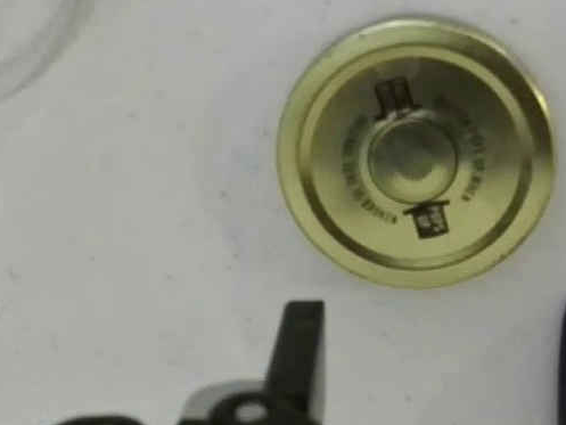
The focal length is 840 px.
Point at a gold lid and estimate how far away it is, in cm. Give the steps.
Location: (417, 163)
Edges: (278, 152), (552, 152)
Apparent size = 552 − 278 = 274 px
Actual size ≈ 6.5 cm
Distance from the camera = focal length × actual size / apparent size = 840 × 6.5 / 274 = 19.9 cm
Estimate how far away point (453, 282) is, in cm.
20.6
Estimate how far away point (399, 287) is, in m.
0.220
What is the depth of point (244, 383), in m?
0.230
